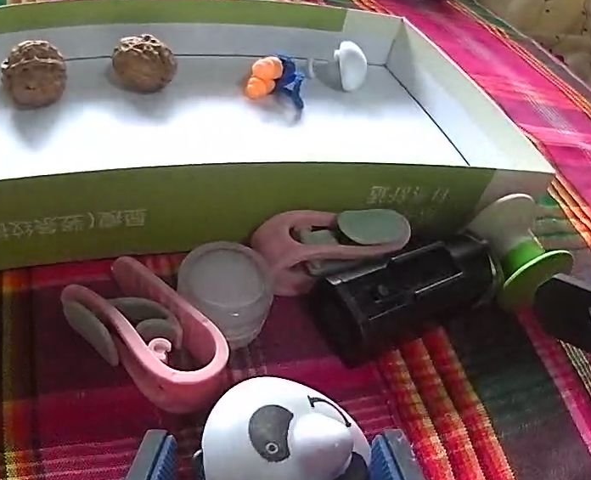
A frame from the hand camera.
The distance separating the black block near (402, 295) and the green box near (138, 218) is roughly 0.080 m.
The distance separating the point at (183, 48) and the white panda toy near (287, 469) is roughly 0.223 m.
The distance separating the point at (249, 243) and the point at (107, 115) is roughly 0.096 m.
